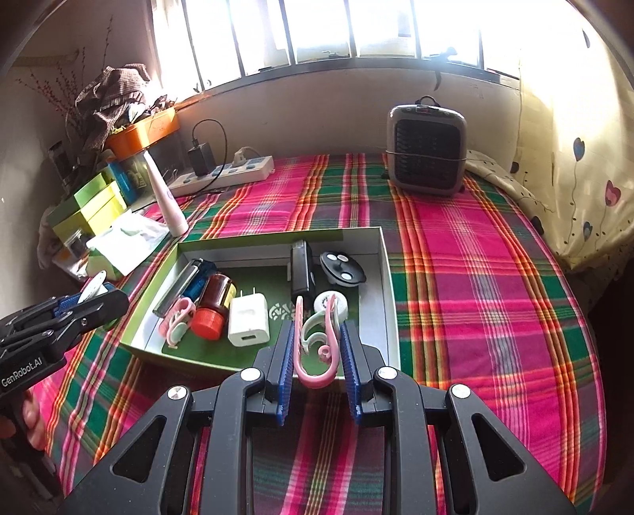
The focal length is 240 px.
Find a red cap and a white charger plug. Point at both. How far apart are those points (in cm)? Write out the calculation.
Red cap: at (208, 324), depth: about 18.5 cm
White charger plug: at (249, 310), depth: about 19.8 cm
Offset across the image: about 3.6 cm
Depth offset = 19.8 - 18.5 = 1.3 cm
Straight-line distance = sqrt(offset across the image^2 + depth offset^2) = sqrt(3.6^2 + 1.3^2) = 3.8 cm
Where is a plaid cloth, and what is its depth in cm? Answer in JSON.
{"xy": [489, 315], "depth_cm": 17.8}
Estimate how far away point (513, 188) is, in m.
0.314
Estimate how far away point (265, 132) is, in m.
0.541
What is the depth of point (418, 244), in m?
0.257
